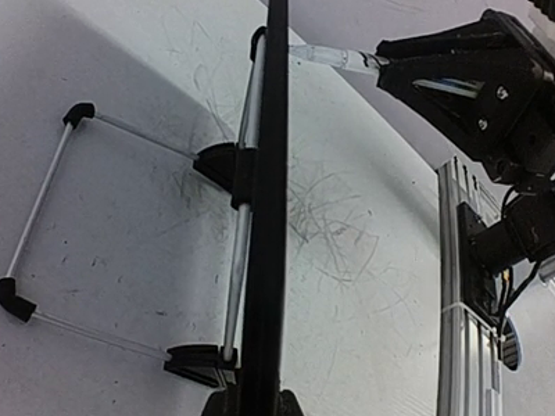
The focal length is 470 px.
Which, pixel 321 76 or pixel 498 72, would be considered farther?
pixel 321 76

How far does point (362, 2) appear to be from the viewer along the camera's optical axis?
615 mm

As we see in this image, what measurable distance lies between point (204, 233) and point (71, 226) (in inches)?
3.97

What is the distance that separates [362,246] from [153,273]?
24.0 cm

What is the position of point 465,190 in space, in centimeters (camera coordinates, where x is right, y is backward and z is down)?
(28.8, -68.6, -2.3)

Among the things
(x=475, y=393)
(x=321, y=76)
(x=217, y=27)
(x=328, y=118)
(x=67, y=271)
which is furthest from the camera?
(x=321, y=76)

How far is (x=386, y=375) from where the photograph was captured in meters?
0.387

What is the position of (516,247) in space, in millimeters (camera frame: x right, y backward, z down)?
(298, -538, 54)

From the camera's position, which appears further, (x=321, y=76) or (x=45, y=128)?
(x=321, y=76)

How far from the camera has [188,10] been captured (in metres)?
0.481

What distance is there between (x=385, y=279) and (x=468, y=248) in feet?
0.626

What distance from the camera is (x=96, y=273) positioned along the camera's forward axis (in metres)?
0.262

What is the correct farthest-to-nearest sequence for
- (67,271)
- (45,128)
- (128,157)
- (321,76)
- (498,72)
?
(321,76) → (128,157) → (45,128) → (67,271) → (498,72)

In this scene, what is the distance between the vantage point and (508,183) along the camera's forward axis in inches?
9.62

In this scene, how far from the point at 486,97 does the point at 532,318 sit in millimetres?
583

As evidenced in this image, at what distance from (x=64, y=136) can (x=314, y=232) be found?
0.754 feet

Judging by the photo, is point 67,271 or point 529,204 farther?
point 529,204

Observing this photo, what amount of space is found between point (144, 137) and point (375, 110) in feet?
1.386

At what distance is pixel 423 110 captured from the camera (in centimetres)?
23.6

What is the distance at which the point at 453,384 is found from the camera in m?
0.433

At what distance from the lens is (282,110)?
96mm

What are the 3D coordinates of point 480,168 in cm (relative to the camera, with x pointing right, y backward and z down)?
(33.9, -73.6, -6.1)

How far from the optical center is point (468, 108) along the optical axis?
0.238m
